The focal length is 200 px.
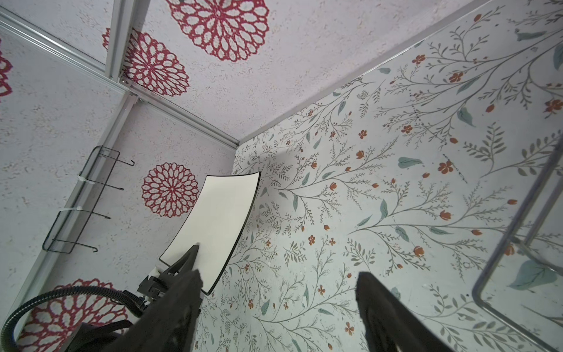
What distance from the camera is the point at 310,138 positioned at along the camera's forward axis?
480mm

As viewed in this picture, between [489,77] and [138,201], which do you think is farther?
[138,201]

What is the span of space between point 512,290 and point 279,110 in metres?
0.574

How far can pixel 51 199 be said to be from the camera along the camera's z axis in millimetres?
464

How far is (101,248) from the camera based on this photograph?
0.506 m

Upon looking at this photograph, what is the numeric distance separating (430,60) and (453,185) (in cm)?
20.8

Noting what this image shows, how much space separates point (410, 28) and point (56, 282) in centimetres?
90.6

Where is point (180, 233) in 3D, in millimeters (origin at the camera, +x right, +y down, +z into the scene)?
(-234, 136, 465)

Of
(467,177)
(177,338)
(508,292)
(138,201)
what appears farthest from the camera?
(138,201)

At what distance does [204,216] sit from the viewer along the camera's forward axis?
453mm

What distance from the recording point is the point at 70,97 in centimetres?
51.8

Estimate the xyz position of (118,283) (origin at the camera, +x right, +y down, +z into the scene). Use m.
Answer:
(-0.425, 0.276, 0.518)

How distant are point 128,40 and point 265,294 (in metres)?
0.633

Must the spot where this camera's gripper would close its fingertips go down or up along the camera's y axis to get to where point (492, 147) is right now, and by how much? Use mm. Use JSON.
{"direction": "up", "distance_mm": 78}

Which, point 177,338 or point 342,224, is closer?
point 177,338

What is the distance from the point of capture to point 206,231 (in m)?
0.420

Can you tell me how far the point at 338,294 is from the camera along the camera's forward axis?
0.308 m

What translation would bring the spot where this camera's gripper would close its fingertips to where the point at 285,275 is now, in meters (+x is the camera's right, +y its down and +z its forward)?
(0.012, 0.144, 0.302)

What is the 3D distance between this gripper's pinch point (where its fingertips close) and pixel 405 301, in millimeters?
242

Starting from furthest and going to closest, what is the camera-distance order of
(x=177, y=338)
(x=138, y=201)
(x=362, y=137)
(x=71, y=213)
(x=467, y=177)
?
(x=138, y=201) > (x=71, y=213) > (x=362, y=137) > (x=467, y=177) > (x=177, y=338)

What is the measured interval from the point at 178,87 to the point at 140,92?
0.123 metres

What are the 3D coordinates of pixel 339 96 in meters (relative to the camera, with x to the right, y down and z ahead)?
(0.139, -0.163, 0.455)

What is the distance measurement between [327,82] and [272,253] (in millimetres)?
419

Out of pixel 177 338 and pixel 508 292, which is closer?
pixel 177 338

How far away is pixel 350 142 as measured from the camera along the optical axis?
15.32 inches

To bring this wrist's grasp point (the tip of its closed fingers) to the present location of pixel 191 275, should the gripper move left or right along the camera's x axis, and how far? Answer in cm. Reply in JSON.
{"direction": "left", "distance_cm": 3.8}

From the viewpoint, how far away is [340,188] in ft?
1.215
